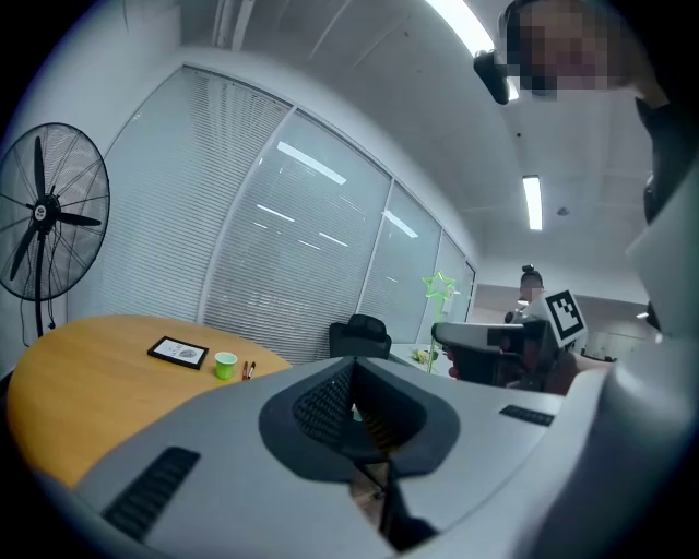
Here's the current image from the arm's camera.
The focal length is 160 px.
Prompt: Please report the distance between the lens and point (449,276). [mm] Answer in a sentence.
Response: From where the picture was taken, point (449,276) is about 2322 mm away.

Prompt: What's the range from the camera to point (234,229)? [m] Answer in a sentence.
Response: The camera is separated from point (234,229) by 0.839 m.

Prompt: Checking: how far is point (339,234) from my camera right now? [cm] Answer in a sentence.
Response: Point (339,234) is at a depth of 122.6 cm.

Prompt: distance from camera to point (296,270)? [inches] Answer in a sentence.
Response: The range from the camera to point (296,270) is 42.4 in.

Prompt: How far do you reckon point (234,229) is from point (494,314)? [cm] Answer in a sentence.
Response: Point (494,314) lies at a distance from point (234,229) of about 476.3 cm.

